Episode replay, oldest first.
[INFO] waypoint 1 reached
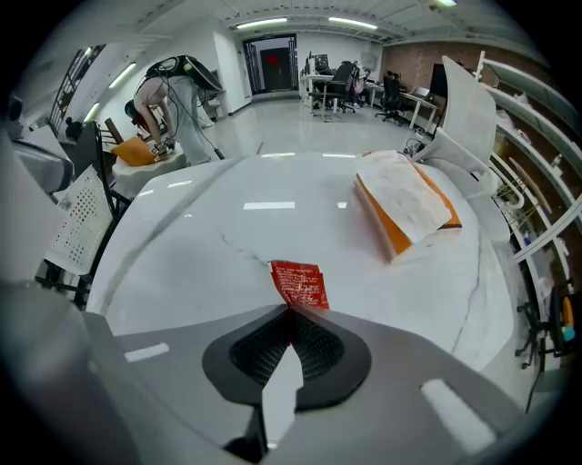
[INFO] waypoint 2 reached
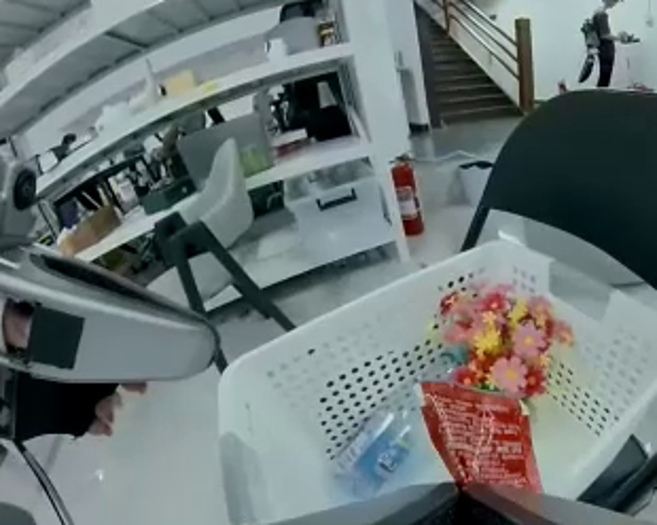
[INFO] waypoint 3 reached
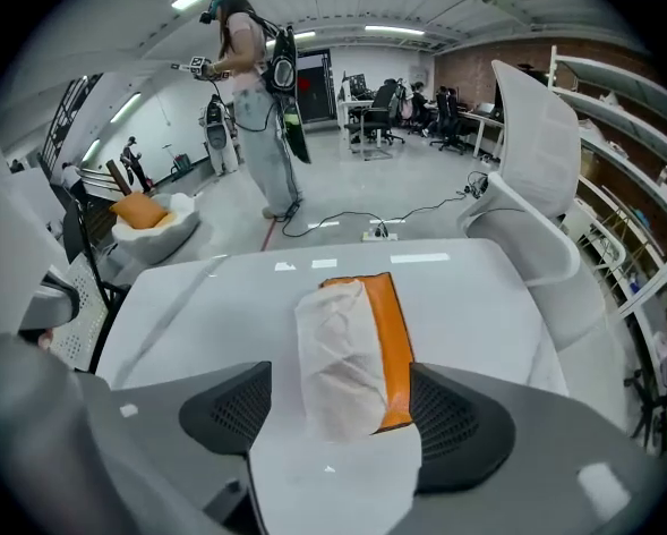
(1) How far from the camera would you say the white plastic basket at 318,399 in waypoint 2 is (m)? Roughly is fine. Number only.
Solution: 0.35
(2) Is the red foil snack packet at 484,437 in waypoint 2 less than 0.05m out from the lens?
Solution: No.
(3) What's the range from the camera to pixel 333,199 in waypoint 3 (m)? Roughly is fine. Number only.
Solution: 1.36
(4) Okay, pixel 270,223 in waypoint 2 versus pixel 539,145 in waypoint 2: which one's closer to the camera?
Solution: pixel 539,145 in waypoint 2
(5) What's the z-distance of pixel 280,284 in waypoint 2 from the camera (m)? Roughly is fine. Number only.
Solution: 1.95
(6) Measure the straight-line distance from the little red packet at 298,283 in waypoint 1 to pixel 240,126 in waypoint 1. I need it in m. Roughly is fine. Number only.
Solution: 2.79
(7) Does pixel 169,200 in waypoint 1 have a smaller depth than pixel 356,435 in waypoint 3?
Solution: No.
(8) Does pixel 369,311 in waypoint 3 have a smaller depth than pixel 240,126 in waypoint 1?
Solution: Yes.
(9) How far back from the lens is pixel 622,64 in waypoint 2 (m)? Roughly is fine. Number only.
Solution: 2.74
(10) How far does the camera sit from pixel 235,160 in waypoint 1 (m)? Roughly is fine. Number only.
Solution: 0.31
